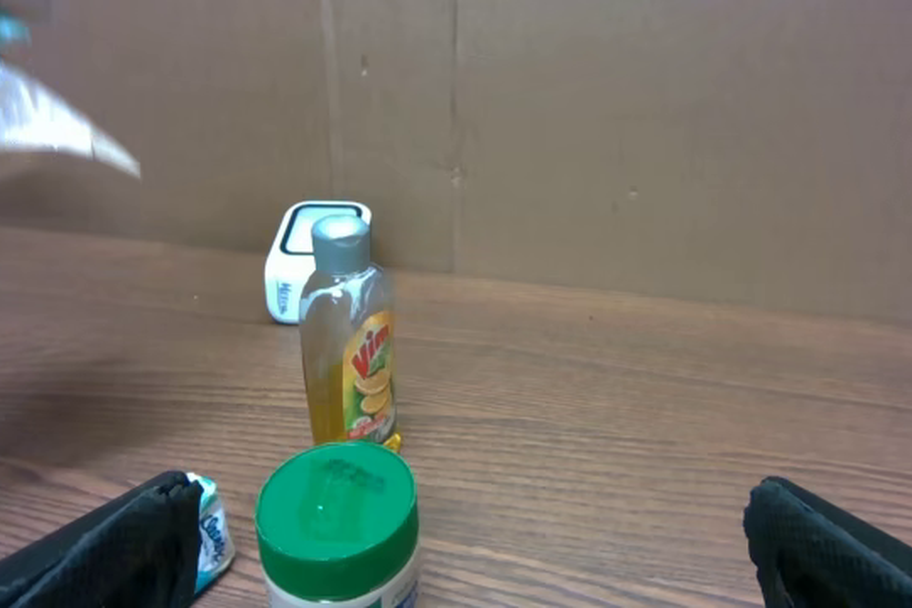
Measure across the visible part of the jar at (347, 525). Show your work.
Real span ≈ 6.0 cm
Endpoints: (257, 525), (417, 525)
Span in pixels = 417 - 257 = 160 px
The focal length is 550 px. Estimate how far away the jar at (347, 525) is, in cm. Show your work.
Depth = focal length · real span / span in pixels = 550 · 6.0 / 160 = 20.6 cm
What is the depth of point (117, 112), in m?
0.67
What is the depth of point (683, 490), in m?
0.35
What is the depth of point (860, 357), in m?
0.51
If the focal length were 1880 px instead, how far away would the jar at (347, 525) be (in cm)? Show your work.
Depth = focal length · real span / span in pixels = 1880 · 6.0 / 160 = 70.5 cm
